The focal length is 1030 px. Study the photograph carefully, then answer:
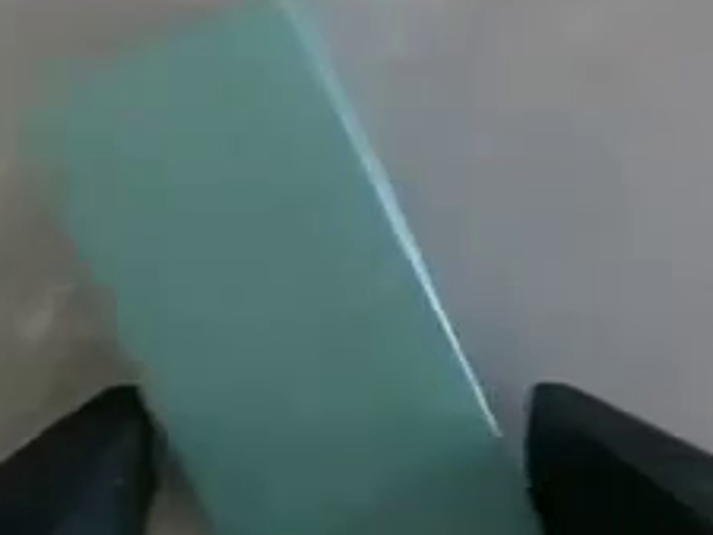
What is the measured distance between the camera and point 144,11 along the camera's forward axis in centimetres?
10.5

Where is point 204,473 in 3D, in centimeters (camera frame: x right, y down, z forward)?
(-1.4, 1.9, 9.3)

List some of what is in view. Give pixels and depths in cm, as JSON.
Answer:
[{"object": "teal block", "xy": [280, 305], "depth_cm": 9.3}]

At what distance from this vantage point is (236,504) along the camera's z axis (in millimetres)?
93

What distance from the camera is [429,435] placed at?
0.10 m

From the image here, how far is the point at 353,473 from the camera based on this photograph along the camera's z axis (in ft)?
0.31

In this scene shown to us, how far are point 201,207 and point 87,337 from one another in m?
0.02

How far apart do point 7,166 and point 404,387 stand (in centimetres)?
4.6

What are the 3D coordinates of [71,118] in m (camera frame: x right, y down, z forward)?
(-0.025, -0.013, 0.089)

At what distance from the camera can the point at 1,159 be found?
10.3 centimetres

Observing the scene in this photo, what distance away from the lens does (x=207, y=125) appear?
91 mm

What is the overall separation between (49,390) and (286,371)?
28mm

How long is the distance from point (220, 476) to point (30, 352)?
0.03 meters

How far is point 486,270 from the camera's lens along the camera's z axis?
0.11 m

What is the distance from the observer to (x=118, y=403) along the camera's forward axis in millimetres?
97
